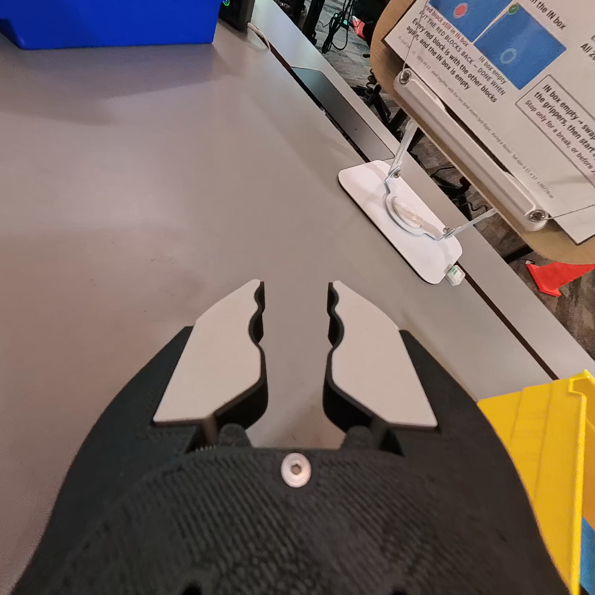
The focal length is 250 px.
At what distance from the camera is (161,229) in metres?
0.22

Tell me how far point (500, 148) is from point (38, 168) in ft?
1.34

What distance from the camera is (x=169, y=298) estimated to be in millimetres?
201

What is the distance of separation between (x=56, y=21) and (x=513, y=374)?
2.196ft

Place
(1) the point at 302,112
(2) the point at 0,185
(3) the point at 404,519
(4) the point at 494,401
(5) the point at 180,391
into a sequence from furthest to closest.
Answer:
(1) the point at 302,112 > (4) the point at 494,401 > (2) the point at 0,185 > (5) the point at 180,391 > (3) the point at 404,519

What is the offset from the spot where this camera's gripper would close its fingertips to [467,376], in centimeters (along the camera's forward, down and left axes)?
(16.5, 10.5, -21.1)

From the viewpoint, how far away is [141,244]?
0.21m

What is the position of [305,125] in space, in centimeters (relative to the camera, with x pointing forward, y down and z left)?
(41.4, -28.6, -1.3)

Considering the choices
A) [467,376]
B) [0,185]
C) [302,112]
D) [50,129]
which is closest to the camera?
[0,185]

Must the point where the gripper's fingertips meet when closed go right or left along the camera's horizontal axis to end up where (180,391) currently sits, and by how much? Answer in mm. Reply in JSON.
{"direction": "left", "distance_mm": 32}

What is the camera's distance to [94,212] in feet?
0.68

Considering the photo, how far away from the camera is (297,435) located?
0.20 metres

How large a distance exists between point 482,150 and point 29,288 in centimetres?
38.9

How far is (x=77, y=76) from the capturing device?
25.9cm

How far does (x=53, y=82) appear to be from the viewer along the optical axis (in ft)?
0.80

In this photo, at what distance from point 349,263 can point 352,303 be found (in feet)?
0.68

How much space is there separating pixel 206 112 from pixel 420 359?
1.261 ft

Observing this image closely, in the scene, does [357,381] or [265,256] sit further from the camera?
[265,256]

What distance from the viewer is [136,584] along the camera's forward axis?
37mm

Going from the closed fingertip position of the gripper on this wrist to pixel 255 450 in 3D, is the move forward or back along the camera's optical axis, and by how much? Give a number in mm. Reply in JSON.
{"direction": "back", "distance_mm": 92}

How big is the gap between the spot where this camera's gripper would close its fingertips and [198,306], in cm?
10.4

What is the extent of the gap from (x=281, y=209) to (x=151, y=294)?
17.7cm

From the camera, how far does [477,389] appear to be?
12.09 inches

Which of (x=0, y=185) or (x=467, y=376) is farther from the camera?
(x=467, y=376)

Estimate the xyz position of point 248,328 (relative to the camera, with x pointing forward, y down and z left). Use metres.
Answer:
(0.093, 0.012, 0.018)

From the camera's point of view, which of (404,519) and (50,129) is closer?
(404,519)

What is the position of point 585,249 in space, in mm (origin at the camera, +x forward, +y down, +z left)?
(237, -46, -273)
